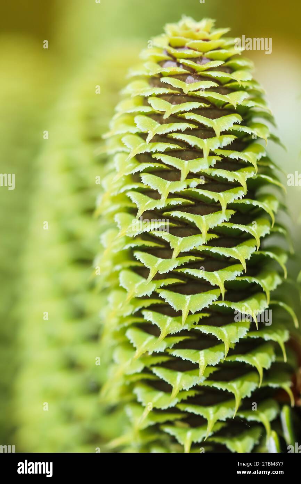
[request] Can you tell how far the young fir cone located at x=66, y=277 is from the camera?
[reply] 10 centimetres
